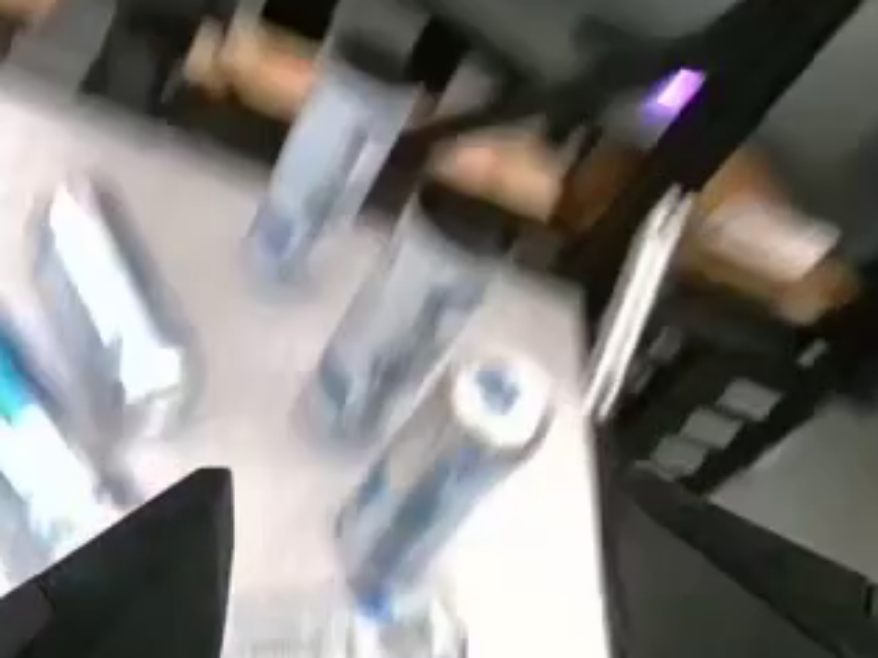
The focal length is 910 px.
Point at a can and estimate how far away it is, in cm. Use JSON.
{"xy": [464, 444], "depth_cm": 39.6}
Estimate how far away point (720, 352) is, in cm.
72.2
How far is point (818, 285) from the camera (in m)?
0.81
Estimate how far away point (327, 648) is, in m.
0.38
